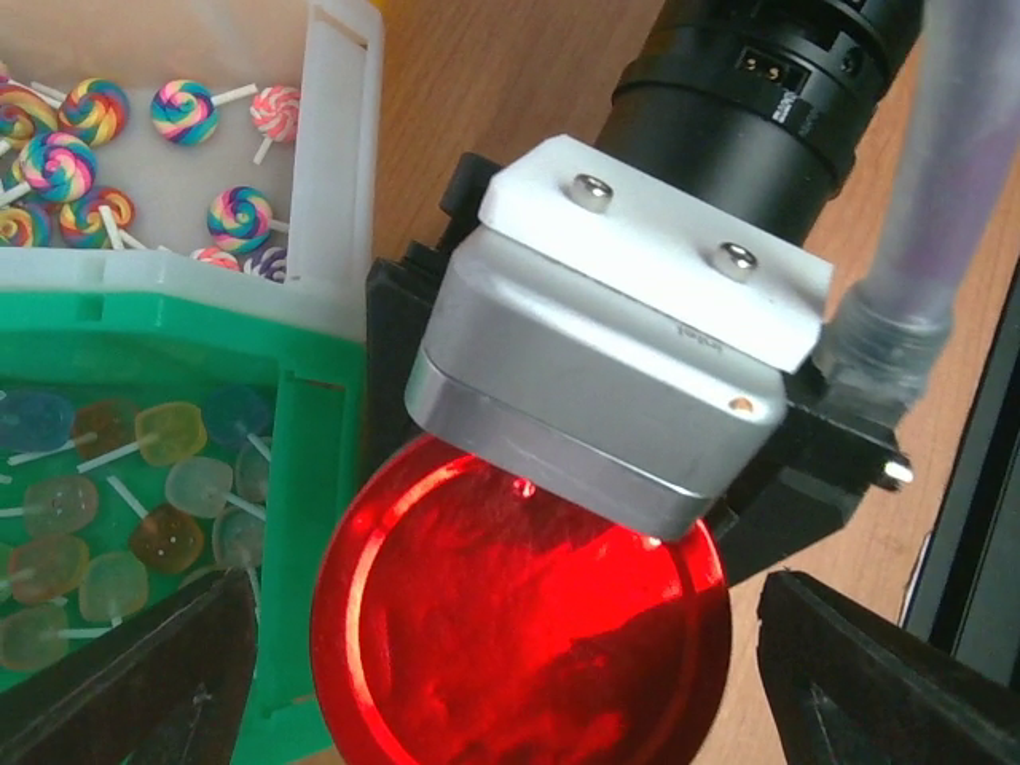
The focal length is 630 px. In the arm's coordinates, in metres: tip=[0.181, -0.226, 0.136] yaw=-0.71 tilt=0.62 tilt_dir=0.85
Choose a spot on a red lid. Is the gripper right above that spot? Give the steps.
Red lid: pixel (498, 625)
Spot straight below the gripper: (508, 610)
Error right in the picture ≈ -0.002 m
Error up in the picture ≈ -0.001 m
Picture right, in the arm's axes = (cos(yaw), sin(yaw)) = (cos(-0.71), sin(-0.71)) = (0.758, -0.652)
Picture up, in the arm's axes = (-sin(yaw), cos(yaw)) = (0.652, 0.758)
Move = error right × picture right + error up × picture up = -0.002 × (0.758, -0.652) + (-0.001) × (0.652, 0.758) = (-0.002, 0.001) m
New position = tip + move = (0.181, -0.226) + (-0.002, 0.001) = (0.179, -0.225) m
Length of the move = √((-0.002)² + 0.001²) = 0.002 m
Lined up (within 0.02 m)? 0.002 < 0.02, so yes
